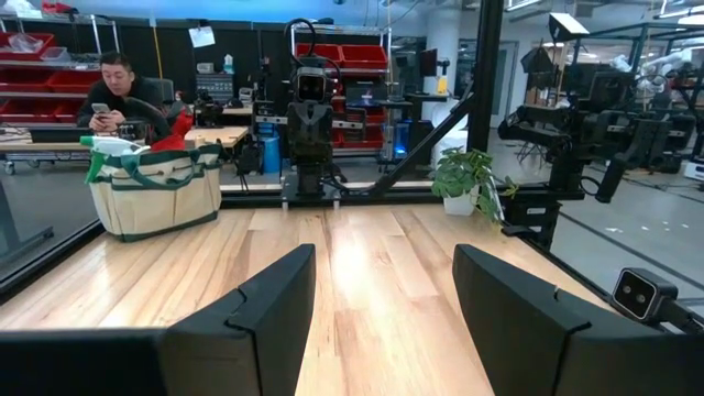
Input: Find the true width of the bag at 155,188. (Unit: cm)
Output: 13 cm
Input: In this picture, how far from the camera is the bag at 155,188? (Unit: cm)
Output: 56 cm
